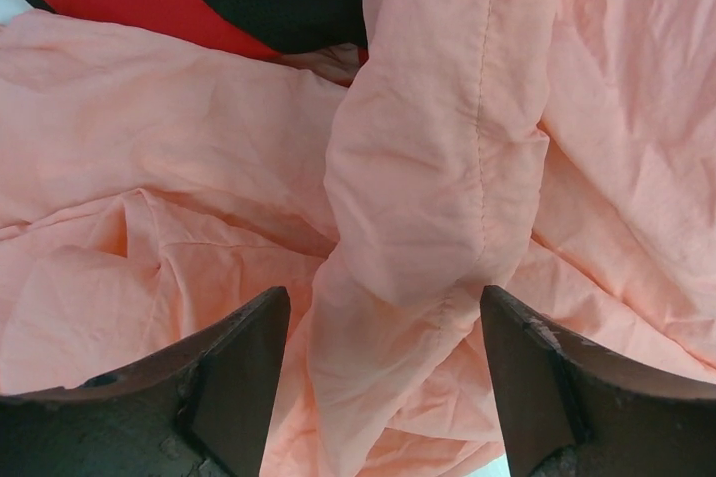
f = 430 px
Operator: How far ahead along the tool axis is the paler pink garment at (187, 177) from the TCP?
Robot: 61 mm.
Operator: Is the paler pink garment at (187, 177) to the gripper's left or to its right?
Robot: Left.
